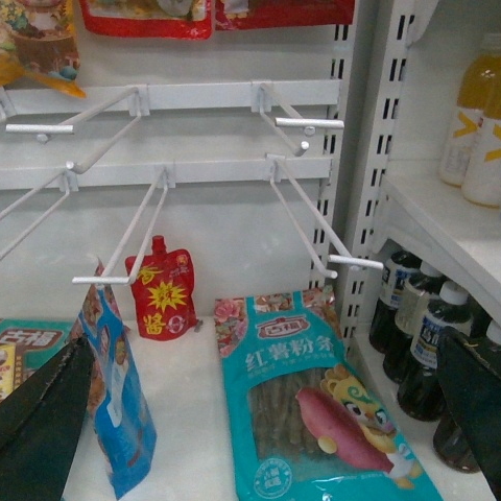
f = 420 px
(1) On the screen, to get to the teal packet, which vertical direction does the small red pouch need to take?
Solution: down
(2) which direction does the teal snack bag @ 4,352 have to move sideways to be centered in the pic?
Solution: right
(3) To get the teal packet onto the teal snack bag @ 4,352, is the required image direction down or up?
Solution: up
